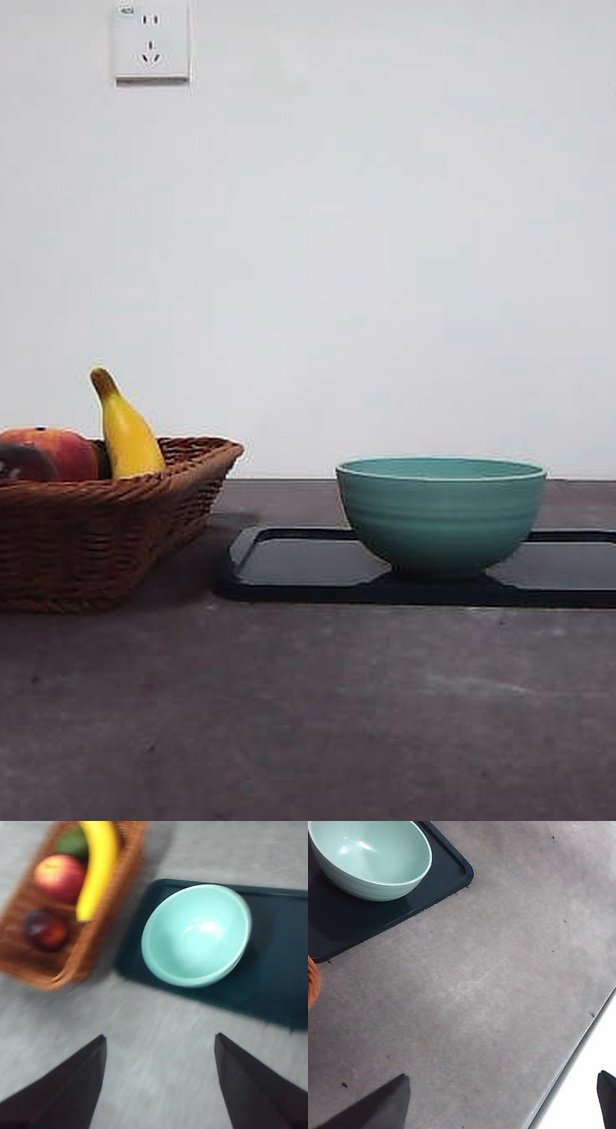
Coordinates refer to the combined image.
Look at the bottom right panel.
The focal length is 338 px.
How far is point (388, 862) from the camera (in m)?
0.408
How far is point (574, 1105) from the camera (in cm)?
39.4
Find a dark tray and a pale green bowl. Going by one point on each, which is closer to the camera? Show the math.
Dark tray: at (327, 918), depth ≈ 34.9 cm
Pale green bowl: at (371, 856), depth ≈ 40.7 cm
Compare the depths: 34.9 < 40.7
Closer: dark tray
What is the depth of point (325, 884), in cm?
36.7
